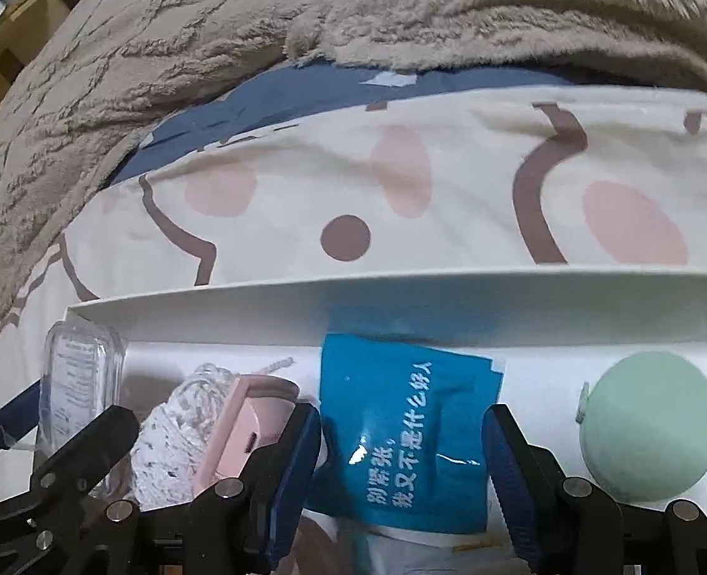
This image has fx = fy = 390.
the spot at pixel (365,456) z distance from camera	5 inches.
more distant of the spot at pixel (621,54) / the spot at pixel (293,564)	The spot at pixel (621,54).
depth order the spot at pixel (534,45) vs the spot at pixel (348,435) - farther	The spot at pixel (534,45).
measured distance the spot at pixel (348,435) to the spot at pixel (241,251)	5 inches.
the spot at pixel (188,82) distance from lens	12 inches.
